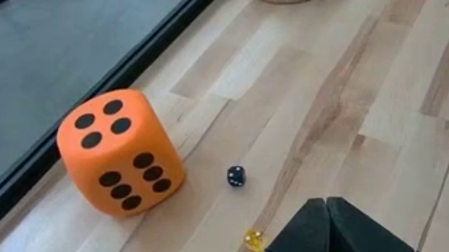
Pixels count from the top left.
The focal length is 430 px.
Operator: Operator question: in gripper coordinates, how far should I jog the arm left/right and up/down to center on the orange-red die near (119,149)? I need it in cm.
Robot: It's 14.1 cm left and 6.5 cm down.
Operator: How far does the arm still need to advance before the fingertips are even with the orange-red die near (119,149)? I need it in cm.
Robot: The orange-red die near (119,149): 21.0 cm.
